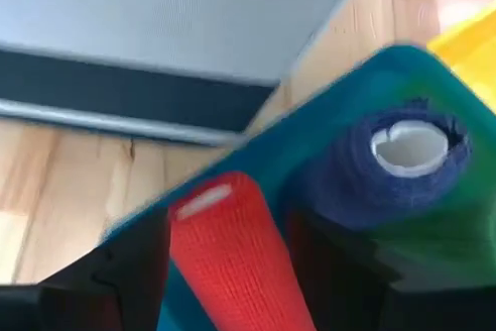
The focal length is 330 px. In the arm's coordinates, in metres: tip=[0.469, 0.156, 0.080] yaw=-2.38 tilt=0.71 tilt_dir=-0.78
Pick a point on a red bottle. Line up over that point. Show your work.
Red bottle: at (230, 260)
Spot straight below the gripper: (230, 223)
Gap right in the image ≈ 0.001 m
Gap up in the image ≈ -0.013 m
Image right, in the arm's axes = (cos(yaw), sin(yaw)) = (cos(-2.38), sin(-2.38)) = (-0.724, -0.690)
Image up, in the arm's axes = (-sin(yaw), cos(yaw)) = (0.690, -0.724)
Move = gap right * image right + gap up * image up = 0.001 * (-0.724, -0.690) + (-0.013) * (0.690, -0.724) = (-0.010, 0.009) m
New position = tip + move = (0.469, 0.156) + (-0.010, 0.009) = (0.459, 0.165) m
Length of the move = sqrt((-0.010)^2 + 0.009^2) = 0.013 m
Lined up before moving (within 0.02 m)? 0.013 < 0.02, so yes
